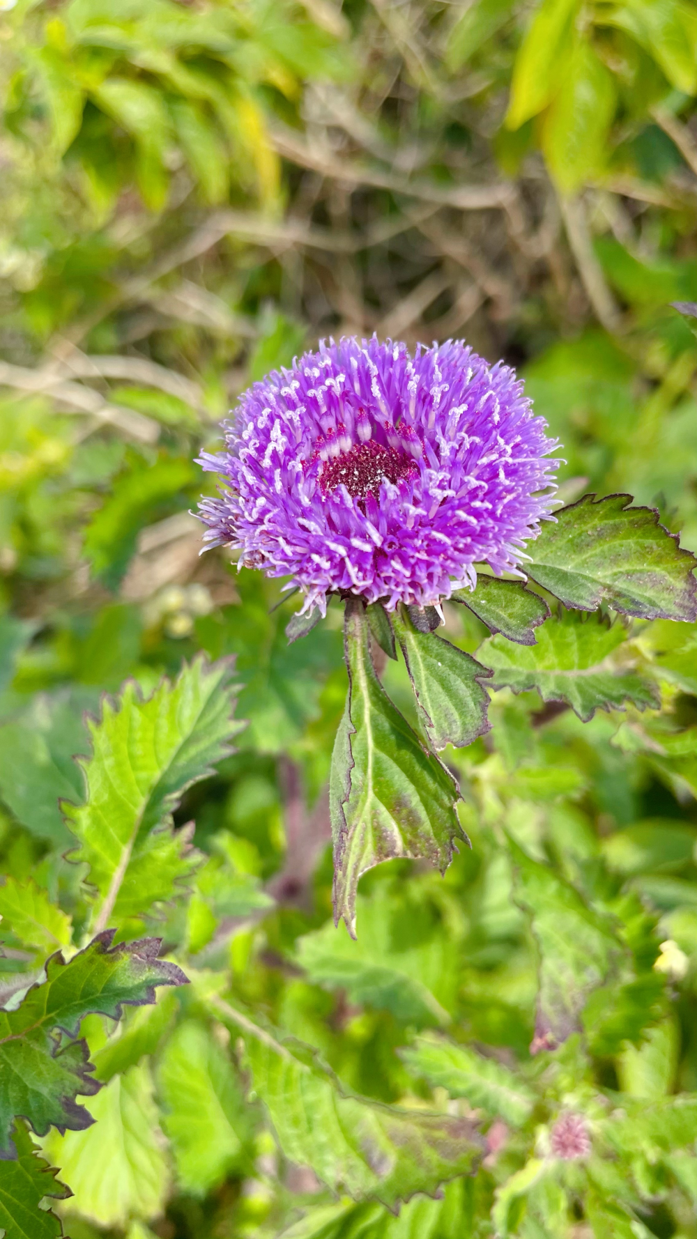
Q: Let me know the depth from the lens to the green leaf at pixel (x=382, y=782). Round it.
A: about 13 centimeters
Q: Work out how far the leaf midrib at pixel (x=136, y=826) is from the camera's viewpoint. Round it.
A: about 16 centimeters
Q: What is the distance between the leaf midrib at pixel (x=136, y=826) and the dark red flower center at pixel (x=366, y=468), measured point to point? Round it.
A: about 6 centimeters
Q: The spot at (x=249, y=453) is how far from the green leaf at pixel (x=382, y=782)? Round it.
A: about 4 centimeters
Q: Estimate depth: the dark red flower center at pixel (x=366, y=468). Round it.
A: about 15 centimeters
